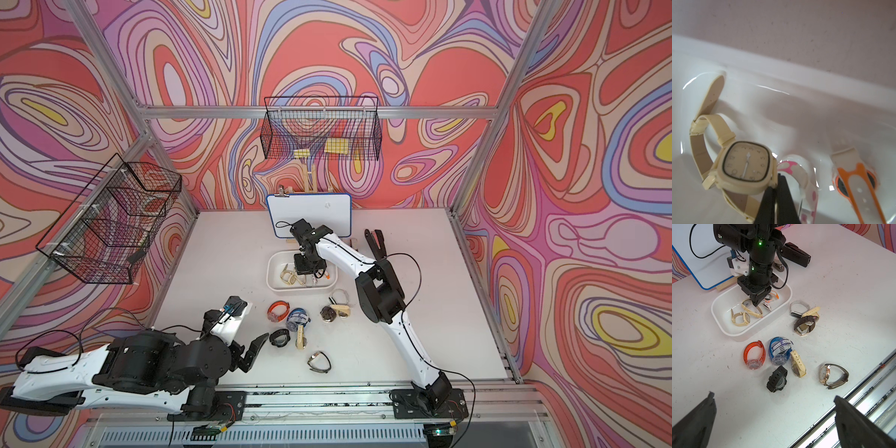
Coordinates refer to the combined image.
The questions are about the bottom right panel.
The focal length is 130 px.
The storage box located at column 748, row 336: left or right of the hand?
left
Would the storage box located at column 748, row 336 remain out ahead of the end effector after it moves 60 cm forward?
no
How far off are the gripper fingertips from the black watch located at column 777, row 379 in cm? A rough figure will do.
19
